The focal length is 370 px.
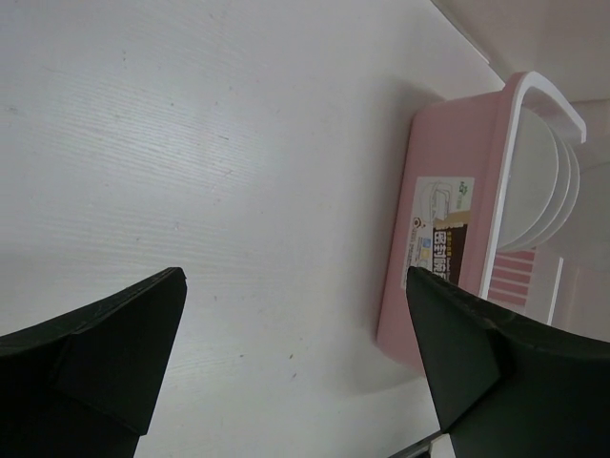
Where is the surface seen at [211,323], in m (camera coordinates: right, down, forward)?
(-0.091, 0.084, 0.349)

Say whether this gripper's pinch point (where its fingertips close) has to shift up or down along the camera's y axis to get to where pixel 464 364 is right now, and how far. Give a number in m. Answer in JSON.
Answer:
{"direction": "down", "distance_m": 0.017}

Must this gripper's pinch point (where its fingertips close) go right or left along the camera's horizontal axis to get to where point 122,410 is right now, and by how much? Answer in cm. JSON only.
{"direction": "left", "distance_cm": 4.5}

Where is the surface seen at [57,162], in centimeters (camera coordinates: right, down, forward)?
(-16.9, -4.8, 24.9)

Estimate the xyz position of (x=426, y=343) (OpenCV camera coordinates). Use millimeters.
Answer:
(40, 37, 126)

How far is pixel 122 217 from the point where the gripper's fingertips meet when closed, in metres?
0.191

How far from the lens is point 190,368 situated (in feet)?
1.120

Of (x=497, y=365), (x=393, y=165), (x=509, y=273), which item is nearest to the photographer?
(x=497, y=365)

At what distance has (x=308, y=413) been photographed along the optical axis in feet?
1.514

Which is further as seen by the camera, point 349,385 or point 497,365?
point 349,385

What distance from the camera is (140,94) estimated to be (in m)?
0.279

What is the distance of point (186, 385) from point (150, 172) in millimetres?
195

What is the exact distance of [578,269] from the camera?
0.747 metres

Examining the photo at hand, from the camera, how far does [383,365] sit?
559 millimetres

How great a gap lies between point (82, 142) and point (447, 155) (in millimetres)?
388

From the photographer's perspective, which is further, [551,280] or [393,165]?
[551,280]

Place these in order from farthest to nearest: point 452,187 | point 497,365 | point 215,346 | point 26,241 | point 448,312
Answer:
point 452,187 → point 215,346 → point 26,241 → point 448,312 → point 497,365

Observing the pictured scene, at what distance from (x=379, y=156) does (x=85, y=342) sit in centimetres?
43.8

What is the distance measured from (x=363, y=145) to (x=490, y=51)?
1.205ft

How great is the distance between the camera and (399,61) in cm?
48.0

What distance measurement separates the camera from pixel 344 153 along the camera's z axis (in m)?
0.432

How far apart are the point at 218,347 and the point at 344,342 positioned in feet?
0.619

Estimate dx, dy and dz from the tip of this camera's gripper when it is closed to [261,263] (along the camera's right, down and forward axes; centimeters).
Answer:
(-4.1, 1.4, 22.9)

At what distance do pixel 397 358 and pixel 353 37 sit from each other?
396 millimetres

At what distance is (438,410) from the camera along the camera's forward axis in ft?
0.379

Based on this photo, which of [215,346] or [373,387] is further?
[373,387]

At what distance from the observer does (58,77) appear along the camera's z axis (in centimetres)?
24.2
